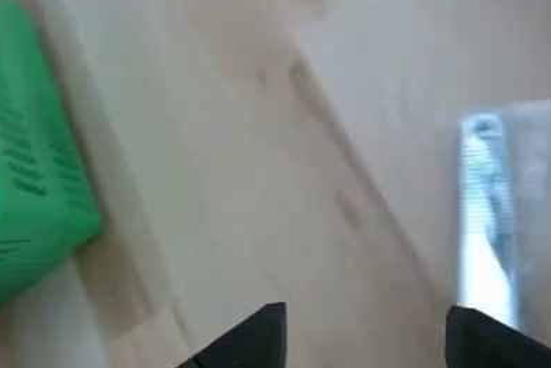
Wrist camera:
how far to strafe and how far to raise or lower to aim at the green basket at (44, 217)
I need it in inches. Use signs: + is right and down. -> [-4.3, -0.3]
